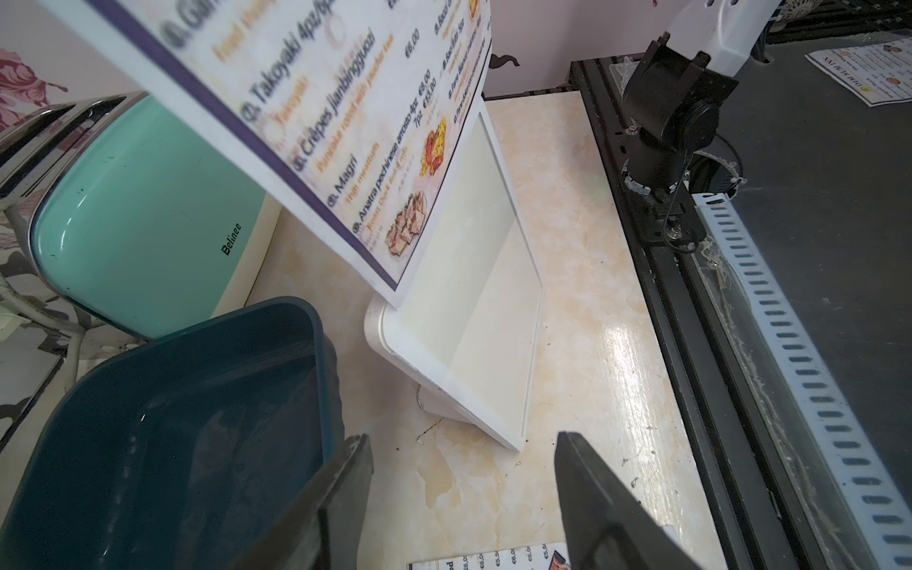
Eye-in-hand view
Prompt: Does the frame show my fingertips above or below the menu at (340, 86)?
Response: Below

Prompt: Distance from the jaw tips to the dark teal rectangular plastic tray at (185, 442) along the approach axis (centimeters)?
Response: 15.6 centimetres

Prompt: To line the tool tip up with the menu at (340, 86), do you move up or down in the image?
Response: Up

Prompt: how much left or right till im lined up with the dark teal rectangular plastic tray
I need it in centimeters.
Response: Left: 28.1 centimetres

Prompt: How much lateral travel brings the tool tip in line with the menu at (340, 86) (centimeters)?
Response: Left: 3.3 centimetres

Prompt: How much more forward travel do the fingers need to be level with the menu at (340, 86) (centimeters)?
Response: 4.0 centimetres

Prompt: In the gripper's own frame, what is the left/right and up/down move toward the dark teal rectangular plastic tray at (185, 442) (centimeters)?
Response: Left: 28.1 centimetres; down: 20.4 centimetres

